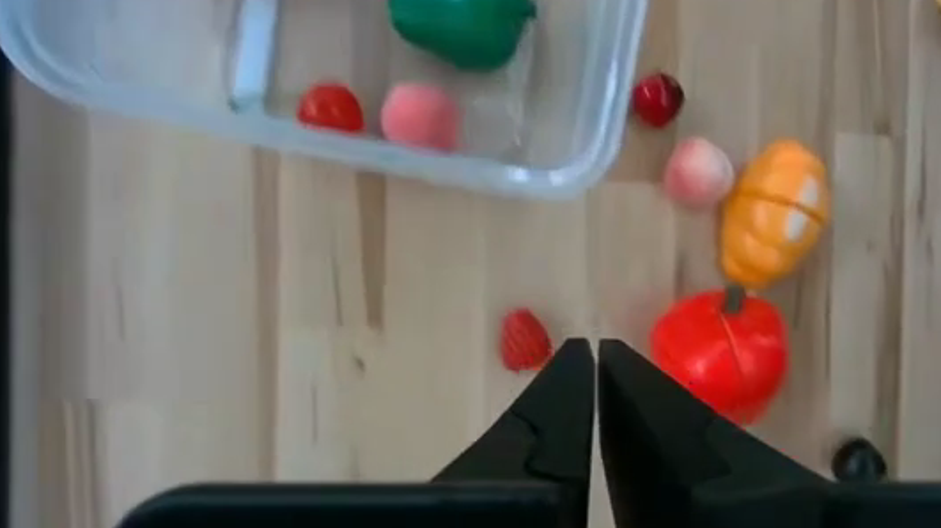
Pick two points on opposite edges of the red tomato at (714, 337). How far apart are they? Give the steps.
Physical size ≈ 5.4 cm
Endpoints: (672, 307), (780, 384)
Size in the image = sqrt((780 - 672)^2 + (384 - 307)^2) = 133 px
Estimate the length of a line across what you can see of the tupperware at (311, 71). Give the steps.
Physical size ≈ 16.6 cm
Endpoints: (22, 71), (631, 71)
Size in the image = 631 - 22 = 609 px
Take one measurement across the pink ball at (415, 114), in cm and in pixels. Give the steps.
Physical size ≈ 3.0 cm
Endpoints: (383, 109), (459, 122)
Size in the image = sqrt((459 - 383)^2 + (122 - 109)^2) = 77 px
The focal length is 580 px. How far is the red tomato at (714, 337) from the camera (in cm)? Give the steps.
Distance = focal length * physical size / size in the image = 580 * 5.4 / 133 = 23.5 cm
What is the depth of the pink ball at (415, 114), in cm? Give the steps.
Distance = focal length * physical size / size in the image = 580 * 3.0 / 77 = 22.6 cm
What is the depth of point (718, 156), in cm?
25.6
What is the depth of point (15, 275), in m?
0.222
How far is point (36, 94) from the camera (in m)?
0.223
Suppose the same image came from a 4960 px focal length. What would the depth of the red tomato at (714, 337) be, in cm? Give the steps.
Distance = focal length * physical size / size in the image = 4960 * 5.4 / 133 = 201.4 cm
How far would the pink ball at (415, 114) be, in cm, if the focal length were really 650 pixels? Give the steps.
Distance = focal length * physical size / size in the image = 650 * 3.0 / 77 = 25.3 cm
